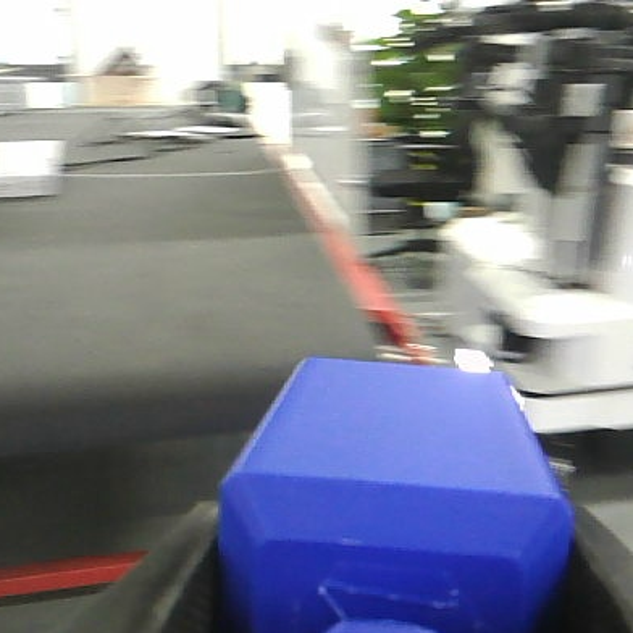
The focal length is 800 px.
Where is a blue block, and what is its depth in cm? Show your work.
Location: (386, 469)
Opposite edges: (220, 564), (564, 574)
Span in pixels = sqrt((564 - 220)^2 + (574 - 564)^2) = 344 px
True span: about 4.2 cm
Depth = focal length * true span / span in pixels = 800 * 4.2 / 344 = 9.8 cm
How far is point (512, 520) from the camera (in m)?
0.096
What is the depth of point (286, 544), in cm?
9.2
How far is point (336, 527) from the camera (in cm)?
9.3
